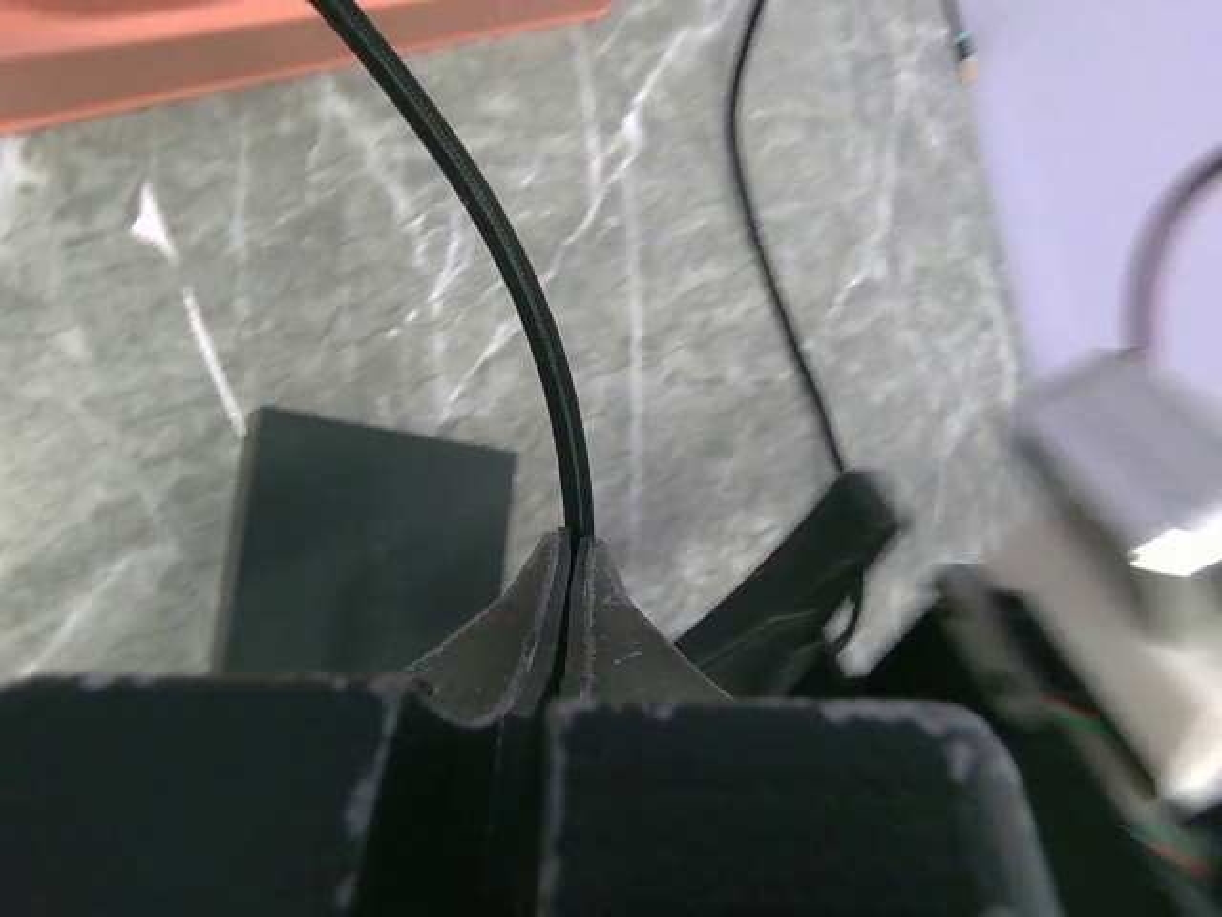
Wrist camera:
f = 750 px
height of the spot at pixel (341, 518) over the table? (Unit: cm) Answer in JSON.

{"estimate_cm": 2.5}

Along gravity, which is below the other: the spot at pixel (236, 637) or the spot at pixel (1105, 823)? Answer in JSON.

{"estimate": "spot at pixel (236, 637)"}

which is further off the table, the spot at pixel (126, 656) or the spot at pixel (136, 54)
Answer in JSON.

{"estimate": "spot at pixel (136, 54)"}

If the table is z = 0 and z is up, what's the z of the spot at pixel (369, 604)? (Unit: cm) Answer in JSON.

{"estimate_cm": 2.5}

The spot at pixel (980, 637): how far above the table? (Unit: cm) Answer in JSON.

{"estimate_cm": 20.5}

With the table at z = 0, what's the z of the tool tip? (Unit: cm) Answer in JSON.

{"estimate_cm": 16.9}

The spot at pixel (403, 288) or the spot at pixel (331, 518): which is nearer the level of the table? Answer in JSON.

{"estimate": "spot at pixel (403, 288)"}

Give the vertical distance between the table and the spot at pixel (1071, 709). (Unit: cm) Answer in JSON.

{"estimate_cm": 22.5}

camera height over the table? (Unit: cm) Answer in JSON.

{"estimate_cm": 29.5}

